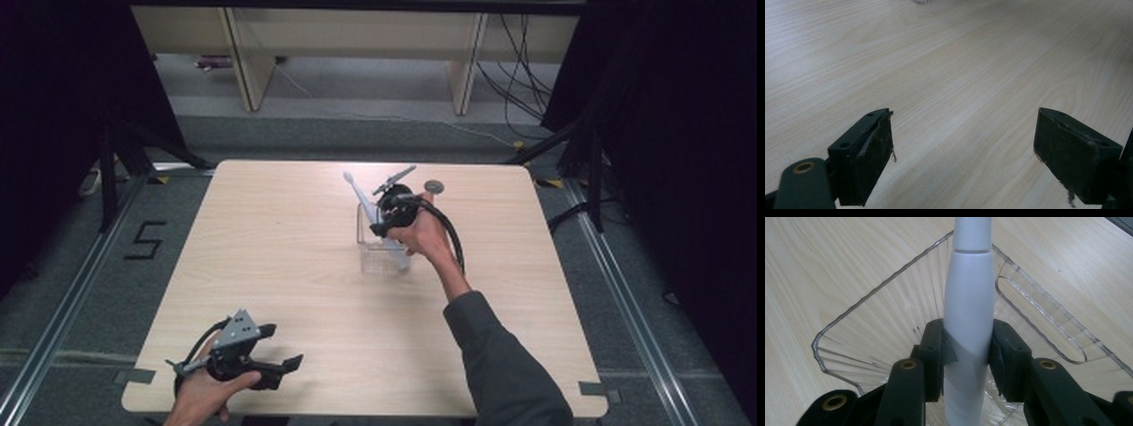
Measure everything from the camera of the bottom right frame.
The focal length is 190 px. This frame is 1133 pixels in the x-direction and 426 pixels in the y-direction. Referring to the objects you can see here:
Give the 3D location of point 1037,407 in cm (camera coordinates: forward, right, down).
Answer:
(6.6, 3.1, 3.0)

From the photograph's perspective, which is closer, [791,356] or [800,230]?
[791,356]

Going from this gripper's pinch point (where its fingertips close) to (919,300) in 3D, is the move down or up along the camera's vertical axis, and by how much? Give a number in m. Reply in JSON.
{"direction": "up", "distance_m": 0.032}

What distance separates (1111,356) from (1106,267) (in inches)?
4.10

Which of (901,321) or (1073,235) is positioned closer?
(901,321)

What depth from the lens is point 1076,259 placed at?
22.0cm

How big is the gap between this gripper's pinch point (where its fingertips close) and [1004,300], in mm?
110

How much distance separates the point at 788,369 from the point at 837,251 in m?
0.137

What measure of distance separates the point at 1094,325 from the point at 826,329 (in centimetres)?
27.7

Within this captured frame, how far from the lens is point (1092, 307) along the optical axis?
0.660 feet

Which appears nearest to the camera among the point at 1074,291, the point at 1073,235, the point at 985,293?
the point at 985,293

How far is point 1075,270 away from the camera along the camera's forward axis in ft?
0.707

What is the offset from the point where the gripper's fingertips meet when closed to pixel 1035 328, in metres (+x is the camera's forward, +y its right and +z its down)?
(0.081, 0.081, -0.001)

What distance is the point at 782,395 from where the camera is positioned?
0.172m

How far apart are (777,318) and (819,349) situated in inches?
2.41

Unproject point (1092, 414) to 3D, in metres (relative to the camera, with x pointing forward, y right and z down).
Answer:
(0.048, 0.037, 0.024)

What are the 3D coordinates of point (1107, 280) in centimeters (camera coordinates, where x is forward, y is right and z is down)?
(21.2, 18.0, -4.7)

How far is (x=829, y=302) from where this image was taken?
0.200 m

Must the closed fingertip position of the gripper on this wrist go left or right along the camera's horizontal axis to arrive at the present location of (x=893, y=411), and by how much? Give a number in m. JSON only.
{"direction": "left", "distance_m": 0.024}

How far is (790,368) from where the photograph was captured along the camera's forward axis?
7.06 inches

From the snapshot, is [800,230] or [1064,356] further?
[800,230]

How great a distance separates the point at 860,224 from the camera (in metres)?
0.232

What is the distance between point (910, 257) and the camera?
21.7 cm

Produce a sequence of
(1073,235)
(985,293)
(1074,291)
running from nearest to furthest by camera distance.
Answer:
1. (985,293)
2. (1074,291)
3. (1073,235)

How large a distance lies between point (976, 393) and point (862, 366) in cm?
12.7

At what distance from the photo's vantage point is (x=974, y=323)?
0.271ft
